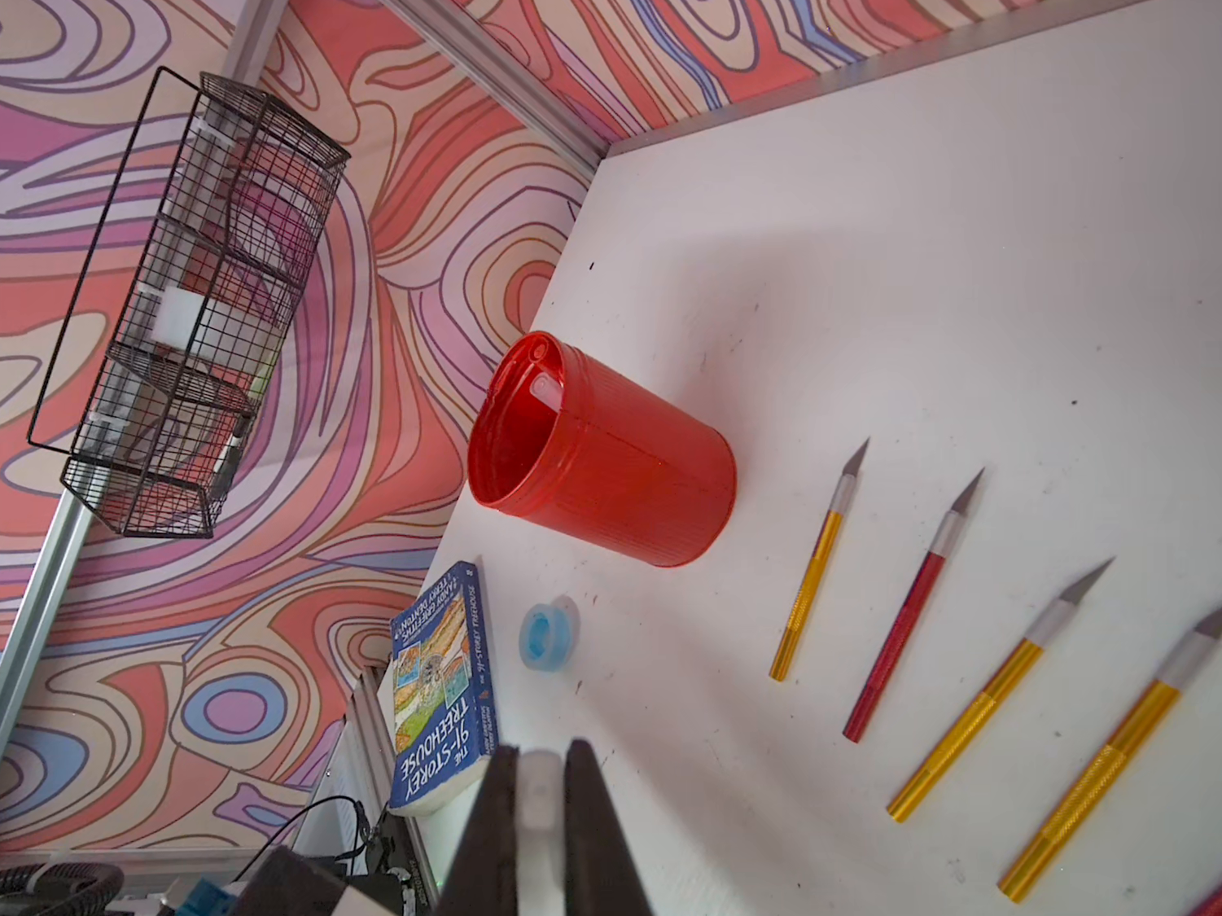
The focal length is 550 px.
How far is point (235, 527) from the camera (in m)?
0.657
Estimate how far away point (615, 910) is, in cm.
6.0
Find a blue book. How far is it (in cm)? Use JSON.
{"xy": [446, 720], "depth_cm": 52.3}
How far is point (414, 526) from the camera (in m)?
0.758
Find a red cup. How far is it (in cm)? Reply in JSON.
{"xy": [587, 456], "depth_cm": 30.3}
